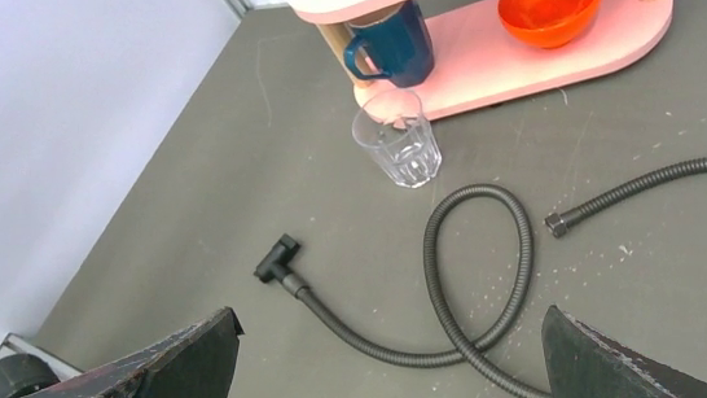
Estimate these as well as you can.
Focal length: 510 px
Input: Test item: indicate whether the hose at pixel x=378, y=349 is located left or right of the gripper.
Output: left
Input: After going 9.8cm forward, am I still short of the hose at pixel x=378, y=349?
Output: yep
